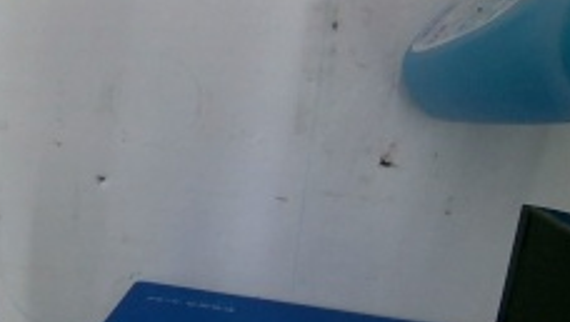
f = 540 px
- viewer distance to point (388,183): 30.2 centimetres
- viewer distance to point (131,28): 28.7 centimetres
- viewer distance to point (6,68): 28.6 centimetres
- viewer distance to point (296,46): 29.2 centimetres
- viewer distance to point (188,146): 29.5 centimetres
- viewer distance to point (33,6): 28.3 centimetres
